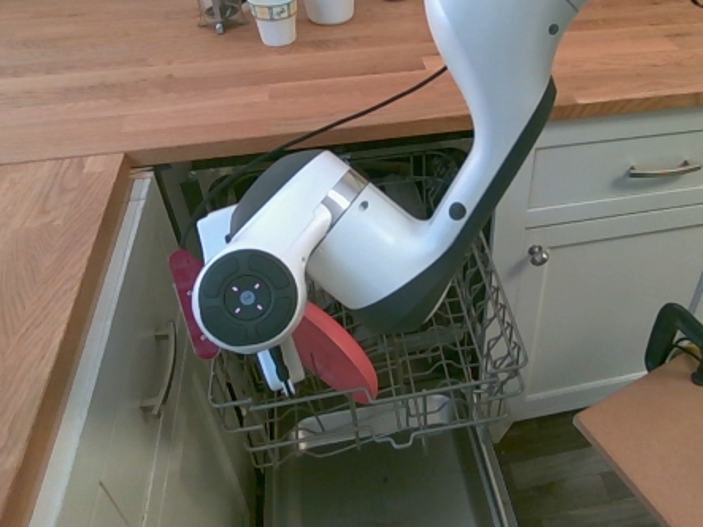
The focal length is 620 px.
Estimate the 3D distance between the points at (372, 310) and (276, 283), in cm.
9.5
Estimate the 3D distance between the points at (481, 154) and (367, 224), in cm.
11.1
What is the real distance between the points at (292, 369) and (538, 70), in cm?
37.6
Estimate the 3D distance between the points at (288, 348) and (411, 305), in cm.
17.7
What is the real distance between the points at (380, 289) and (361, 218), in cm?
6.0
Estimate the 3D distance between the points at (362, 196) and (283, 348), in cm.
19.8
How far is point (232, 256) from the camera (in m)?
0.444
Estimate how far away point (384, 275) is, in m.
0.501
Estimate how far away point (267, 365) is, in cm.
60.5
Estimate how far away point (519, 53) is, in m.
0.420
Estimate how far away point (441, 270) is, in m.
0.503
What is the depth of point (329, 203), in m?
0.496
